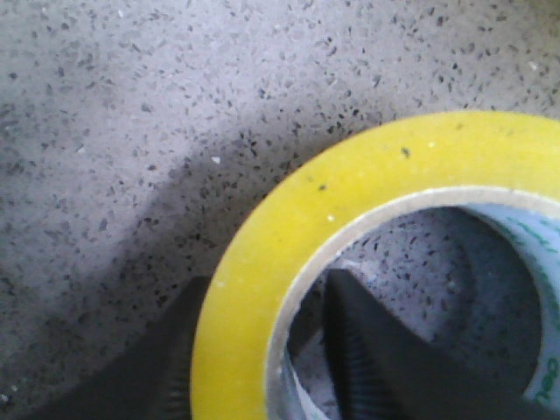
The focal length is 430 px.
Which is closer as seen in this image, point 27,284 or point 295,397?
point 295,397

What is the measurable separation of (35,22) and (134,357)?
0.110 metres

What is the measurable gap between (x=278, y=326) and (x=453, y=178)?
0.044m

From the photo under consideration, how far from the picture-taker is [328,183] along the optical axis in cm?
8.4

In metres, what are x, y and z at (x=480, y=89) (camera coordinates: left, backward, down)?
(-0.059, -0.128, -0.030)

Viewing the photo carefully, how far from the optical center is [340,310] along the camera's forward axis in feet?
0.324

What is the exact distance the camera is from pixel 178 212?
0.131 metres

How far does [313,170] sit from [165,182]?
62 millimetres

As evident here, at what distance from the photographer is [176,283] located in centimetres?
13.1

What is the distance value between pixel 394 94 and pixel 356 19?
25 millimetres

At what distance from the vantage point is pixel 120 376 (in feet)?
0.234

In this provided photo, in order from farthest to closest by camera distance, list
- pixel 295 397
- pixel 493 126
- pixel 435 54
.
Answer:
pixel 435 54, pixel 295 397, pixel 493 126

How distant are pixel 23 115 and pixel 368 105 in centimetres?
10.6

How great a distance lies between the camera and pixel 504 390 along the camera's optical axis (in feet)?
0.211

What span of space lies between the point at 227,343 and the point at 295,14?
9.5 centimetres

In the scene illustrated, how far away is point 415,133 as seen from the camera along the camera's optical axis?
0.084 metres

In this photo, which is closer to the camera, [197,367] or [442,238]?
[197,367]

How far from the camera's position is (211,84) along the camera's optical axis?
0.427ft

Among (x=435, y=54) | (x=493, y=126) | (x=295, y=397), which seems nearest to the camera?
(x=493, y=126)

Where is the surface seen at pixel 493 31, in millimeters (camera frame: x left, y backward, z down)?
(-63, -128, -47)

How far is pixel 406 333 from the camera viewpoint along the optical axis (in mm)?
81

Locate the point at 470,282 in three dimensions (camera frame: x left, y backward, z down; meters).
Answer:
(-0.056, -0.127, 0.027)
